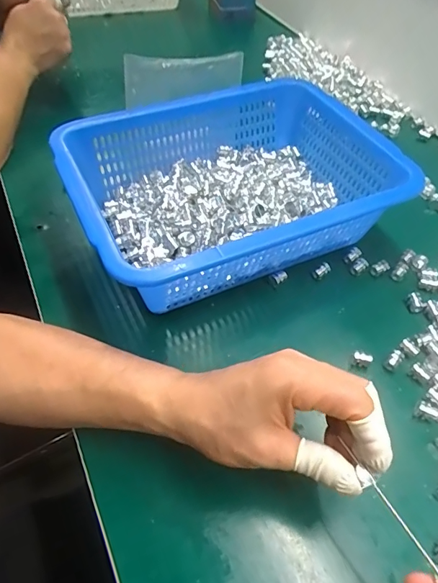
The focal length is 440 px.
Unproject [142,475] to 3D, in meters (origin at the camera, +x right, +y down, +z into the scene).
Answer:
(-0.055, 0.131, 0.316)

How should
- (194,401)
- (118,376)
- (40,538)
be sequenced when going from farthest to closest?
(40,538), (118,376), (194,401)

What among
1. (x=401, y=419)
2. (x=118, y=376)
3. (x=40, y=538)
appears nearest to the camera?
(x=118, y=376)

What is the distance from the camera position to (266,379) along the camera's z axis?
10.22 inches

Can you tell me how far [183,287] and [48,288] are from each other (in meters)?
0.154

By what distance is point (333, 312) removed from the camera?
1.399ft

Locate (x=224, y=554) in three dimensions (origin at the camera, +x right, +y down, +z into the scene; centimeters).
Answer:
(0.4, 17.3, 29.2)

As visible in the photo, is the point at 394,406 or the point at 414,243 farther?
the point at 414,243

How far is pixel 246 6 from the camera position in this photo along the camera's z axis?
86.1 cm

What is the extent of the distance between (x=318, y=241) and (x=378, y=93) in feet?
1.280

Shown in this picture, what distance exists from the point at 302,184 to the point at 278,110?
0.097m

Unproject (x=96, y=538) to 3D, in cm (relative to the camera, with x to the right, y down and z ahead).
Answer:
(-13.1, 26.3, 47.2)

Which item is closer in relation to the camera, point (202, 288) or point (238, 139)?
point (202, 288)

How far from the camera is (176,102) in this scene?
1.527 feet

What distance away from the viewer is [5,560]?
1.443ft

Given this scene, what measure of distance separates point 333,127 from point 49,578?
1.909ft

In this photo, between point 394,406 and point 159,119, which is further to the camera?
point 159,119

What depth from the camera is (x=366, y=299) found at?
1.430 feet

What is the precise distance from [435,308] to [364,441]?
221 millimetres

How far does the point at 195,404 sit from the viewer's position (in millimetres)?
274

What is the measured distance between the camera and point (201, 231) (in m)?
0.417

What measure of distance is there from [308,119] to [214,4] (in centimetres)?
46.3

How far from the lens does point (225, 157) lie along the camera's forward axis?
1.665ft
